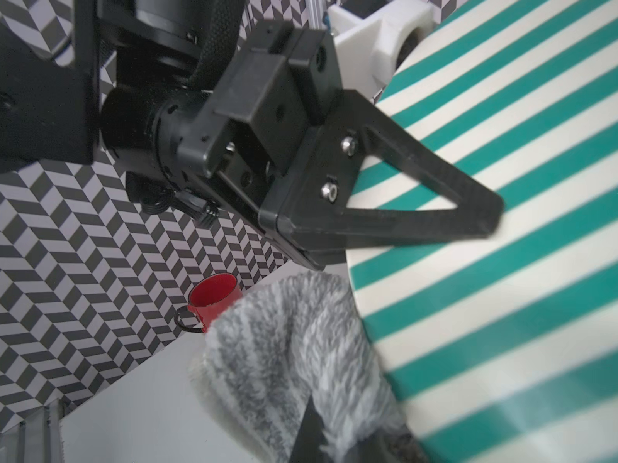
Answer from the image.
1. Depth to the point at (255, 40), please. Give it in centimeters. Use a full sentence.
The z-distance from the camera to the point at (255, 40) is 9.7 cm.
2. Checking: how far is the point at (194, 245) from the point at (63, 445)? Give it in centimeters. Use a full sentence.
Taking depth into account, the point at (194, 245) and the point at (63, 445) are 33.6 cm apart.
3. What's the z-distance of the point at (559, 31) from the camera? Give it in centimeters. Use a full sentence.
Along the camera's viewing axis, the point at (559, 31) is 11.1 cm out.
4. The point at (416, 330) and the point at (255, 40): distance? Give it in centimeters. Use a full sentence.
The point at (255, 40) lies at a distance from the point at (416, 330) of about 11.2 cm.
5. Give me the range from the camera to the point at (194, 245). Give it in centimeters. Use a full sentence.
Looking through the camera, the point at (194, 245) is about 54.9 cm away.
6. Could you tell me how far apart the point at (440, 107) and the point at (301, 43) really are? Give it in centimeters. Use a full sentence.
distance from the point at (440, 107) to the point at (301, 43) is roughly 6.8 cm
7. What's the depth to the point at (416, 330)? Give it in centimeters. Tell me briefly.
The camera depth at the point at (416, 330) is 8.6 cm.
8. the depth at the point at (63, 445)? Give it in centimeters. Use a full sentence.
The distance from the camera to the point at (63, 445) comes out to 37.5 cm.
